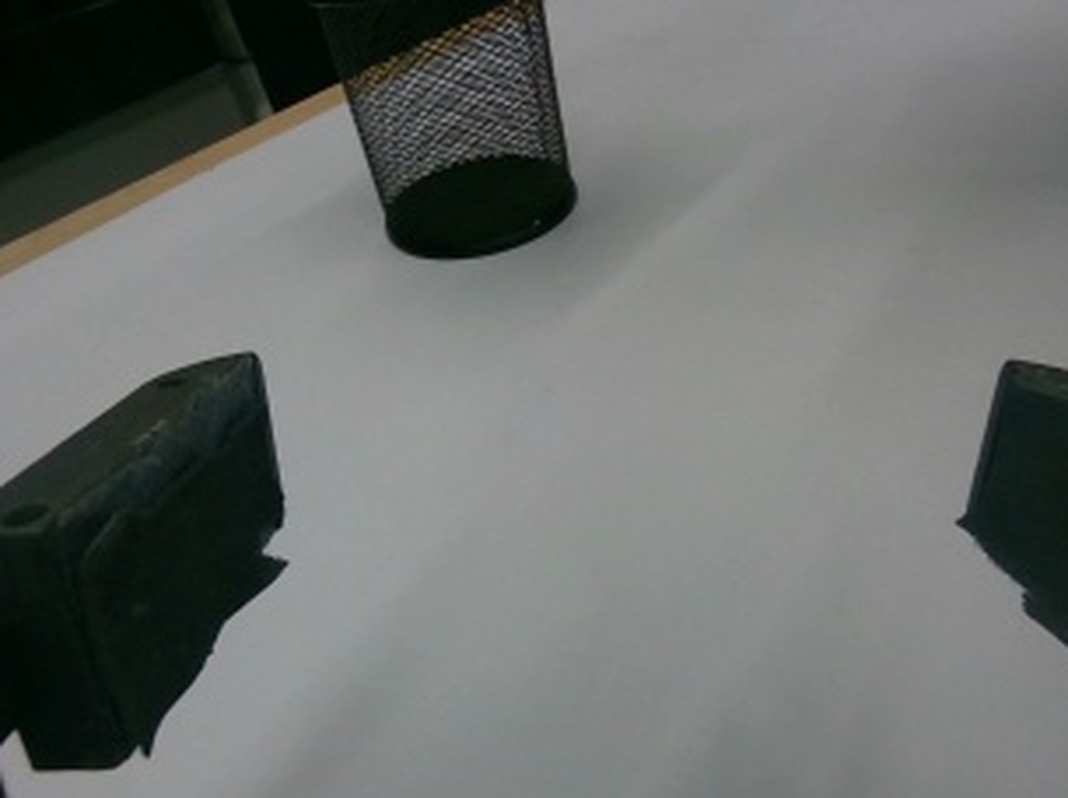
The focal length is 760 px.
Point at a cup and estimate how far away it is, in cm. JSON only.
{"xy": [439, 61], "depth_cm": 25.8}
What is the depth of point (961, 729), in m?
0.139
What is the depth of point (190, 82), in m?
1.661
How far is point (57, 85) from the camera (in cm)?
151.8
